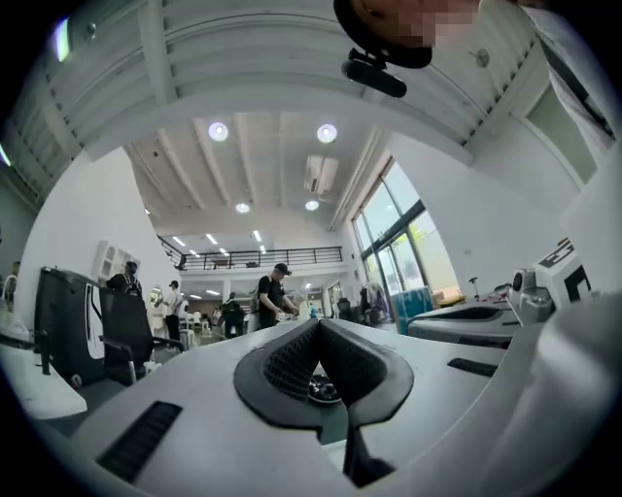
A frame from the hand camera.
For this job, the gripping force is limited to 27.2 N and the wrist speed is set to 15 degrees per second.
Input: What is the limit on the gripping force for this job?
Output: 27.2 N
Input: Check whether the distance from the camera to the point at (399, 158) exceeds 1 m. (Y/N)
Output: Y
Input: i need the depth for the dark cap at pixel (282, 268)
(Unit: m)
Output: ~2.00 m
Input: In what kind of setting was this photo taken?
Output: A bright, high-ceilinged indoor hall
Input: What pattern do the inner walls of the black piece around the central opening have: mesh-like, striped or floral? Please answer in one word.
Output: Mesh-like
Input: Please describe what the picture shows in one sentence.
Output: A fisheye view shows a pale grey surface with a black-rimmed opening in the foreground, while several people, including one in dark clothing and a cap, are in a bright, high-ceilinged room behind it.
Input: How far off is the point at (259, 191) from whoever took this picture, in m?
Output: ~5.77 m
